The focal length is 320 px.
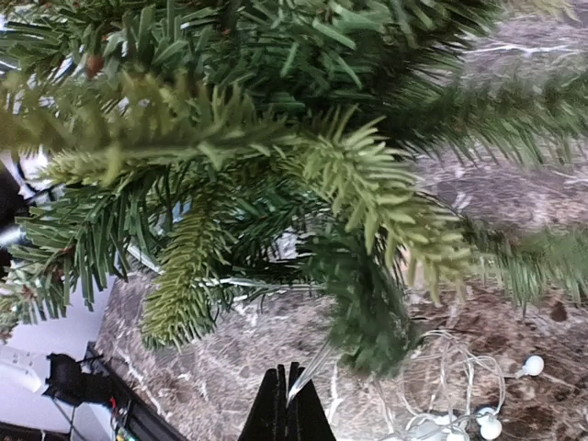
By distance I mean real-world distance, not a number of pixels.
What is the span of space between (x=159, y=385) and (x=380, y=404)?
0.354 metres

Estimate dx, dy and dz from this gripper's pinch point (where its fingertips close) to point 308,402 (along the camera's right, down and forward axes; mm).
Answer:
(5, -6, -23)

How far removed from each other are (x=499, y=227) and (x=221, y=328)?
0.348 meters

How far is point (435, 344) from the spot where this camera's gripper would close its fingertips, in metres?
0.199

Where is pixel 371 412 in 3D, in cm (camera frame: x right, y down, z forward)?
(7.7, 17.3, 24.0)

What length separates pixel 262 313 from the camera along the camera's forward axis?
0.366 metres

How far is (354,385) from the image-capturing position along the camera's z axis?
26.3cm

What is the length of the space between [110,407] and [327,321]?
0.492 meters

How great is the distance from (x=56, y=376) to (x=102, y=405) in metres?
0.125

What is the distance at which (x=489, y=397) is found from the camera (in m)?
0.187

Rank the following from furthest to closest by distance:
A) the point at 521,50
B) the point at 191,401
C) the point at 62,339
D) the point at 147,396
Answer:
the point at 62,339
the point at 147,396
the point at 191,401
the point at 521,50

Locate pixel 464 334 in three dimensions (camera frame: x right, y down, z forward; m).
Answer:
(0.150, 0.096, 0.224)

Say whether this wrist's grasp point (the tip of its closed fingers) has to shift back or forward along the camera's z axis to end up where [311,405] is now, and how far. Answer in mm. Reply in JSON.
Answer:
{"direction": "back", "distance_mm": 24}

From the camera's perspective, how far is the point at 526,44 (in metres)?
0.277

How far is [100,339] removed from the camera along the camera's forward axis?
2.018ft

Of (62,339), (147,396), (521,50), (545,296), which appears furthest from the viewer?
(62,339)

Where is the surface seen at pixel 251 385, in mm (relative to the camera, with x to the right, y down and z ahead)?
(-40, 190, 330)

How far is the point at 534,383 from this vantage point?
0.169 m

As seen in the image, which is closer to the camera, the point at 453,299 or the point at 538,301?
the point at 538,301

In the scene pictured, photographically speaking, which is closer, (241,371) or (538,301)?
(538,301)

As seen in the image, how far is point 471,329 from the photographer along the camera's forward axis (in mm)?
222

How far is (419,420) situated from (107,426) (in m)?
0.580

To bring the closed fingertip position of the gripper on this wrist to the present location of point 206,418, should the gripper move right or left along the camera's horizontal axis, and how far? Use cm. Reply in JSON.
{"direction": "left", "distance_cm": 10.3}

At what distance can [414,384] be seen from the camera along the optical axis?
0.230 metres

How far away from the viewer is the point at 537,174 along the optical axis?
23.1 cm

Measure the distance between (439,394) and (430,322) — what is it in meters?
0.065

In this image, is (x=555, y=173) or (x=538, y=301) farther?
(x=555, y=173)
